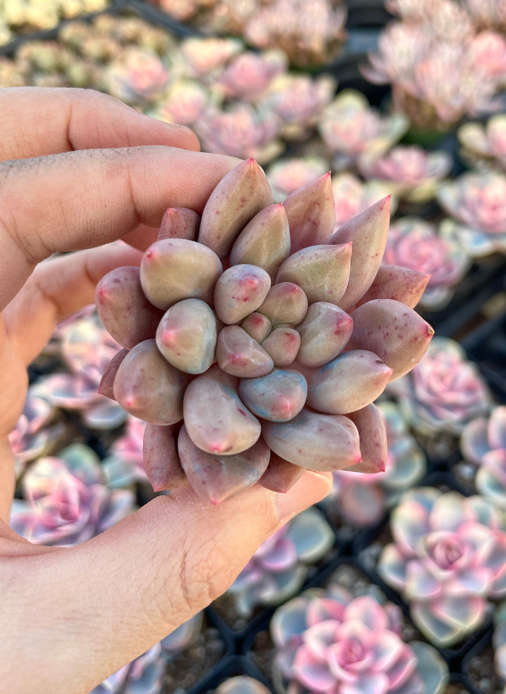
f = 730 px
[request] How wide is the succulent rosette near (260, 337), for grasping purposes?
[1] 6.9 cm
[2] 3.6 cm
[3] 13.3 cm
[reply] [1] 6.9 cm
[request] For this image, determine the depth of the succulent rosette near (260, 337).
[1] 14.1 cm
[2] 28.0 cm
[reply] [1] 14.1 cm
